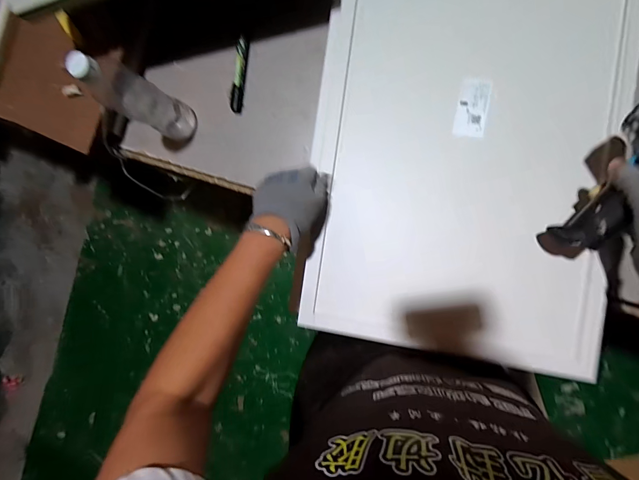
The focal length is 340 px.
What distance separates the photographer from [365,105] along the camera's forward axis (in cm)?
46.5

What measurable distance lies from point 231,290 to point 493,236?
335mm

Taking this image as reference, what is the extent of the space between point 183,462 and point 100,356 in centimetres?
145.8

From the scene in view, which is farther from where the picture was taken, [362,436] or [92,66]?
[92,66]

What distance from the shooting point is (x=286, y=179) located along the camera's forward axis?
1.358ft

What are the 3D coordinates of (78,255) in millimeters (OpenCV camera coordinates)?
(-1041, 65, 1448)

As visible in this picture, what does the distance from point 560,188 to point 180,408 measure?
491 millimetres

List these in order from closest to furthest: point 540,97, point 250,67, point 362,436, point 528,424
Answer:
point 362,436 → point 528,424 → point 540,97 → point 250,67

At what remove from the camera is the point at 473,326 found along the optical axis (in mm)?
438

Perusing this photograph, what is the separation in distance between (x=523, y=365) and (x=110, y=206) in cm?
149.9

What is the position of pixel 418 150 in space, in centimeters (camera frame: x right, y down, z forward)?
(13.5, -12.2, 45.8)

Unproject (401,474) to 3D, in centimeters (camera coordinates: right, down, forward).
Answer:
(4.7, 13.5, 19.4)

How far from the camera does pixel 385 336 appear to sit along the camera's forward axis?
455mm

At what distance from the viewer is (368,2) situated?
18.23 inches

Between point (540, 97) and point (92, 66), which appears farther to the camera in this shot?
point (540, 97)

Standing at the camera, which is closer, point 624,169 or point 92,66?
point 624,169

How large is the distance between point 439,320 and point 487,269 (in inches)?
3.59

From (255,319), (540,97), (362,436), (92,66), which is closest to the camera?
(362,436)

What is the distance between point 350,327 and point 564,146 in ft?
1.180

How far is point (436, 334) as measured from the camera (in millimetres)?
443

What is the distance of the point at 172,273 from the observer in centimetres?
138.8

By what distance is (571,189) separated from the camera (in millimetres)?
419

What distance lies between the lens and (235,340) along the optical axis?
34.2 centimetres
